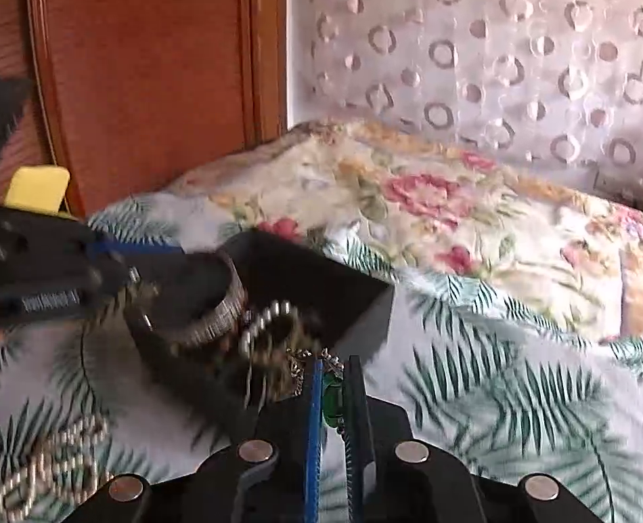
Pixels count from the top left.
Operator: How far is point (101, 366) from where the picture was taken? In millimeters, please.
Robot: 277 mm
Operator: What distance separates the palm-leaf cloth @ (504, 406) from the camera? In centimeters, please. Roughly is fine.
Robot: 25 cm
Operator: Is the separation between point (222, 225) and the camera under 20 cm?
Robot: No
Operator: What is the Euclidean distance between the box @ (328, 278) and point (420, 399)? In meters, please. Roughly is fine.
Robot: 0.10 m
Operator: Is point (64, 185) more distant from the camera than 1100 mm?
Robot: No
